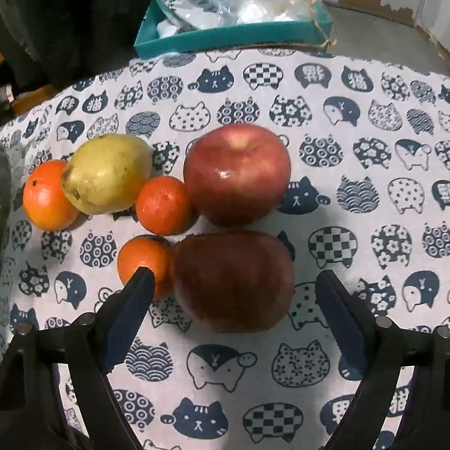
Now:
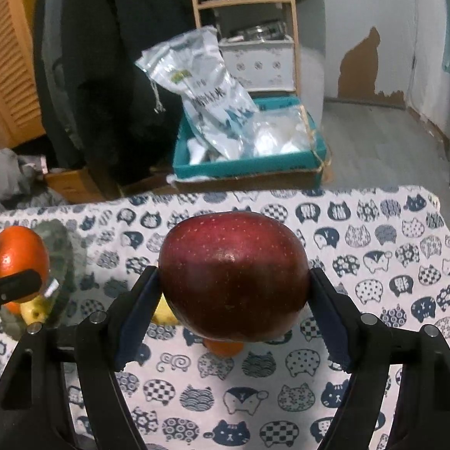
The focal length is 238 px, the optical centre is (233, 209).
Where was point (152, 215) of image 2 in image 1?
[97, 97]
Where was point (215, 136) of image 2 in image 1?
[189, 10]
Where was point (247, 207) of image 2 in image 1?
[224, 67]
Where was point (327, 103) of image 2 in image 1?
[326, 5]
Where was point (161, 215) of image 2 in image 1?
[108, 94]
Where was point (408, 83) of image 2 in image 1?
[418, 2]
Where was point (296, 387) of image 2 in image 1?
[302, 346]
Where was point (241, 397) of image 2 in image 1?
[213, 361]
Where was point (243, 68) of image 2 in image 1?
out of view
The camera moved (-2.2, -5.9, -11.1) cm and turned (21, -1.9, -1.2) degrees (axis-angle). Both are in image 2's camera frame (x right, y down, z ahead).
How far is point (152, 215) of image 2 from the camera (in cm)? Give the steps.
In image 1: (97, 97)
Lens distortion: too large to triangulate
Depth by eye ≈ 39.3 cm
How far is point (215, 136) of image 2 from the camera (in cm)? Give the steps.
In image 1: (189, 10)
Lens distortion: too large to triangulate
Depth by eye ≈ 56.0 cm
